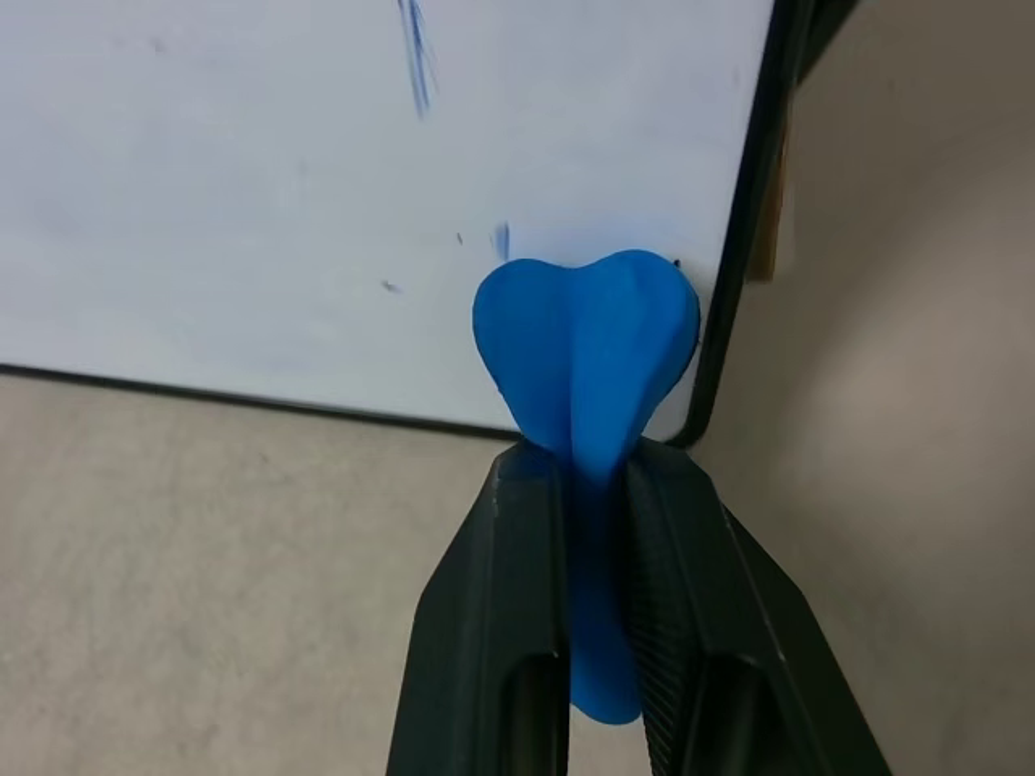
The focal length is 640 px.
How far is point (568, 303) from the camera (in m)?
0.094
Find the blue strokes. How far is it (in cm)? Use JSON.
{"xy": [416, 57], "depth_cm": 9.2}
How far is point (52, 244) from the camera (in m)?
0.132
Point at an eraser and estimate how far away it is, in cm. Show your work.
Position in the image: (586, 338)
Edge pixels: (586, 265), (586, 713)
Size in pixels = 713 - 265 = 448 px
Real size ≈ 6.4 cm
Depth = focal length · real size / size in pixels = 640 · 6.4 / 448 = 9.1 cm
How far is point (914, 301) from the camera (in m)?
0.146
